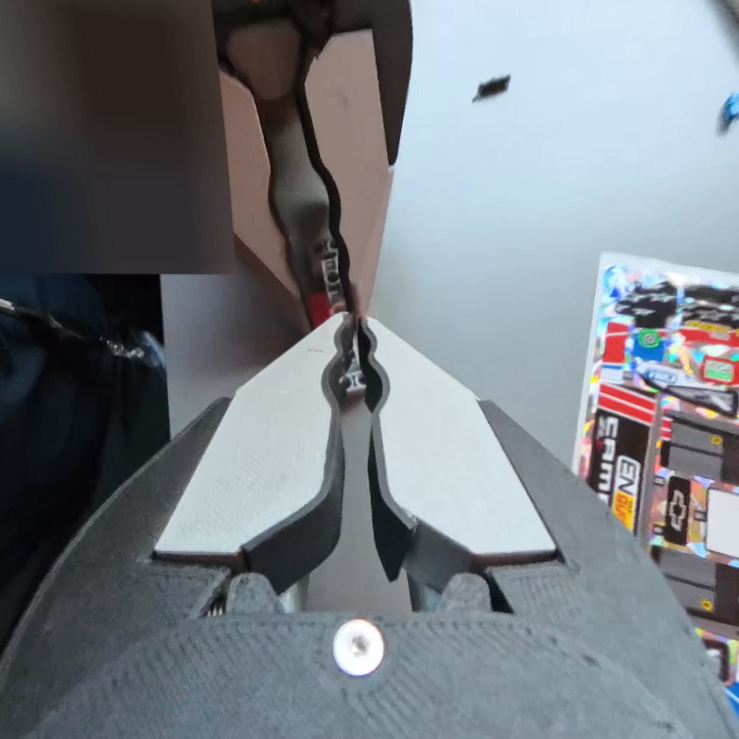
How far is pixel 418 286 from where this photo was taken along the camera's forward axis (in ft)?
0.611

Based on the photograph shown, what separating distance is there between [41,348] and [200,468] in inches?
9.28

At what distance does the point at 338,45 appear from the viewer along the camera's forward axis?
128mm

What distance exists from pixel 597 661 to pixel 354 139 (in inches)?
5.76

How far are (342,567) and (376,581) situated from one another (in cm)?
1.4

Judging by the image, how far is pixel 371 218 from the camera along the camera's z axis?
15.1cm

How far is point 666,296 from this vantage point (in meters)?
0.176

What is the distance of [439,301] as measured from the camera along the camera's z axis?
0.603 feet

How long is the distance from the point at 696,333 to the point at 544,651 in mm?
170

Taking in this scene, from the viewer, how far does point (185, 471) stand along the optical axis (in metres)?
0.077

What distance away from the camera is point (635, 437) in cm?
16.3

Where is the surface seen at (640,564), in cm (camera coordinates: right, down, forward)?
(4.1, 2.9, 6.5)

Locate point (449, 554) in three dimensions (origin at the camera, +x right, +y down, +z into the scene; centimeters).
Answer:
(1.2, 2.9, 6.6)

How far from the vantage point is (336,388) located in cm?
11.3

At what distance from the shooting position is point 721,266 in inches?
7.01

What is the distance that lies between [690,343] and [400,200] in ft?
0.448

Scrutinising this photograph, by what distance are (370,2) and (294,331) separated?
0.117 meters

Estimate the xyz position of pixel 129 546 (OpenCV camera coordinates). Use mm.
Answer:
(-37, 27, 64)
